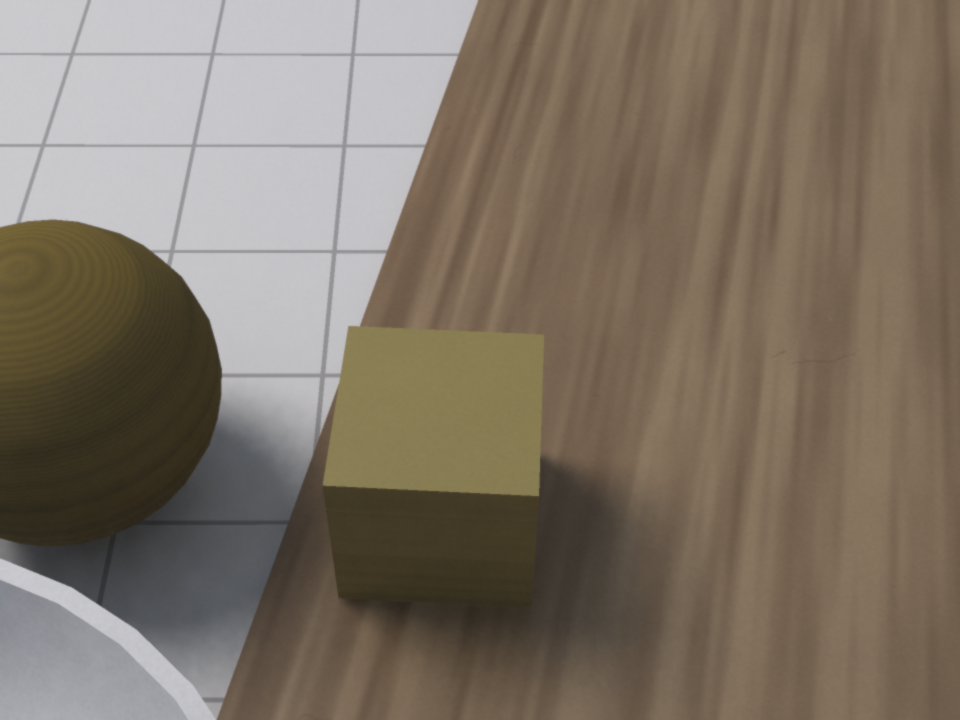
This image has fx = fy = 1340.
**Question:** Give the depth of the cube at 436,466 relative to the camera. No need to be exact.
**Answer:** Approx. 0.21 m

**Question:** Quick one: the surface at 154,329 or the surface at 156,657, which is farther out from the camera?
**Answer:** The surface at 154,329

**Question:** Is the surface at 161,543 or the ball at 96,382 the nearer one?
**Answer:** The ball at 96,382

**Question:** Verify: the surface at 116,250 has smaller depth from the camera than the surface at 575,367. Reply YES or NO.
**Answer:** YES

